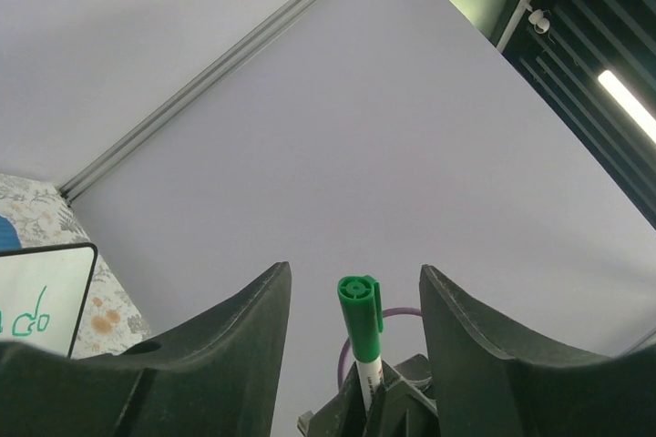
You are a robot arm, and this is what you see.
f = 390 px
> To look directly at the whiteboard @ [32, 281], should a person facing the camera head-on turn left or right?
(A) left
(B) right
(B) right
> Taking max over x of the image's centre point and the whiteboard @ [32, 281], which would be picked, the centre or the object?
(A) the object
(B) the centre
(B) the centre
